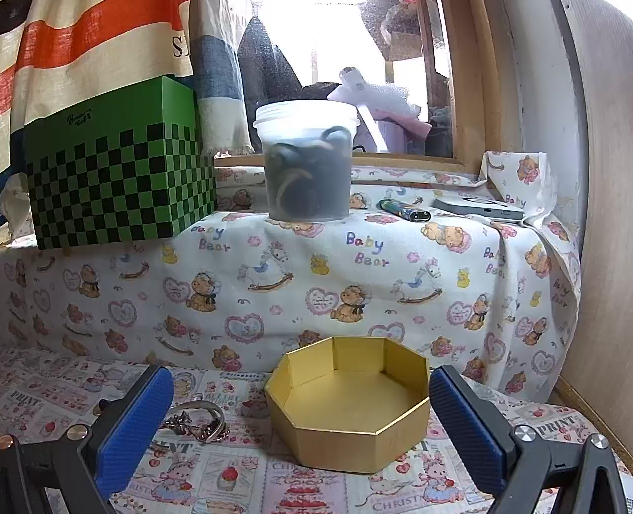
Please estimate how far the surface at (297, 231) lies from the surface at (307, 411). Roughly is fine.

Around 6 inches.

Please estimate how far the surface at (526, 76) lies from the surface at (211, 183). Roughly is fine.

Around 17 inches.

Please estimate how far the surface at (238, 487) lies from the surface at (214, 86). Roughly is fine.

Around 13 inches.

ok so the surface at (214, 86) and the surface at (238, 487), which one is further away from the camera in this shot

The surface at (214, 86).

